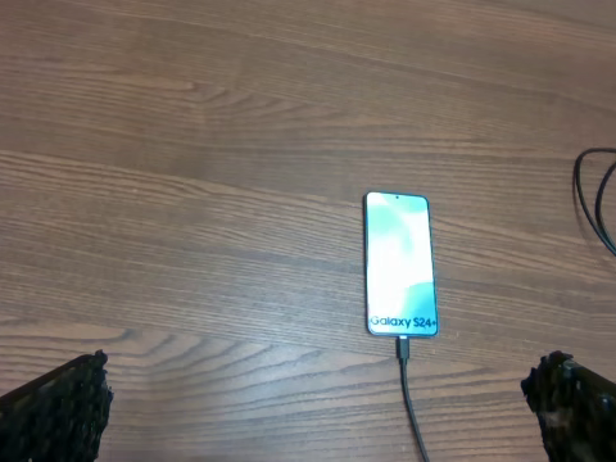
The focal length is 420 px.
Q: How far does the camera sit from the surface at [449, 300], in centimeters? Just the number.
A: 45.4
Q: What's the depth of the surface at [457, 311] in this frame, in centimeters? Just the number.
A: 45.2
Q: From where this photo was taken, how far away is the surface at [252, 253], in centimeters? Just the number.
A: 43.0
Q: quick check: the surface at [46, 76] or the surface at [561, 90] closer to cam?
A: surface at [46, 76]
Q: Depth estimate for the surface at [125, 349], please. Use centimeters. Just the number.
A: 37.9
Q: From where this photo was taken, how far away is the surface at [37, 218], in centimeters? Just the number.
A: 40.3
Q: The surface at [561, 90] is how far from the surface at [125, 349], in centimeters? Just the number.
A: 64.9
